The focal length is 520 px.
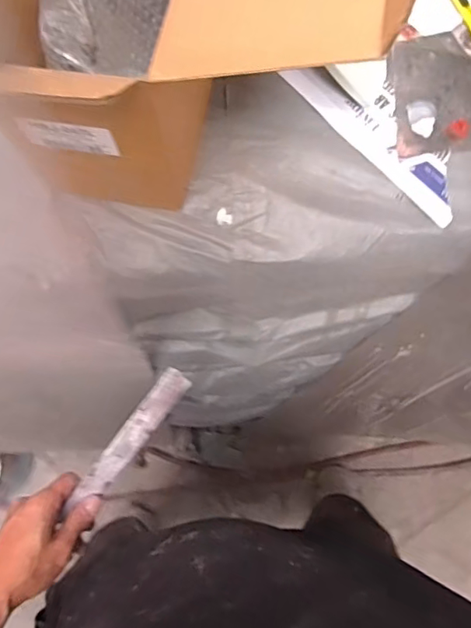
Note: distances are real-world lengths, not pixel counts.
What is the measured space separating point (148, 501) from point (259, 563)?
105.9cm

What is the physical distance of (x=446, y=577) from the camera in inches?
54.07

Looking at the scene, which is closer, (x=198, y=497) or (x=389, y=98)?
(x=389, y=98)

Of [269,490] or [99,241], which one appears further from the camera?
[269,490]

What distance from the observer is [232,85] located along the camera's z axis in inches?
21.90

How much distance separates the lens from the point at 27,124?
0.40 m

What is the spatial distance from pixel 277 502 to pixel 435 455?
1.312 feet

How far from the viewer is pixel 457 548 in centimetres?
137.8

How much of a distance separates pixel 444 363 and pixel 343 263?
1.448ft

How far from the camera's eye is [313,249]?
1.725 feet

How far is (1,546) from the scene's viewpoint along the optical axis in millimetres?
515

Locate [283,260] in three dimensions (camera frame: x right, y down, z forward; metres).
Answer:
(0.047, -0.058, 0.531)

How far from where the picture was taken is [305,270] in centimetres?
54.2

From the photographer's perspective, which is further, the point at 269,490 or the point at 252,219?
the point at 269,490

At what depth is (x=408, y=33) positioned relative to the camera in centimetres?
57.4

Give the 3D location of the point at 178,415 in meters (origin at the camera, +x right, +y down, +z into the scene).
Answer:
(-0.109, 0.175, 1.019)

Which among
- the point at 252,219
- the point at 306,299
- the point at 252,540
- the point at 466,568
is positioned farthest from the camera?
the point at 466,568

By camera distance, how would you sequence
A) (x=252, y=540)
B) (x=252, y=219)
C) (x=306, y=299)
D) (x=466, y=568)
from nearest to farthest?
(x=252, y=540) → (x=252, y=219) → (x=306, y=299) → (x=466, y=568)

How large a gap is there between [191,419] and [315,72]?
2.254 ft

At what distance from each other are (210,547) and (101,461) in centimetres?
19.9

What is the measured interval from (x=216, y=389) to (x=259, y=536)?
0.53 m

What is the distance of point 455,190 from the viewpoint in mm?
540

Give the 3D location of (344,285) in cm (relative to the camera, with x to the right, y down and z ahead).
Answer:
(12.0, -3.8, 59.5)
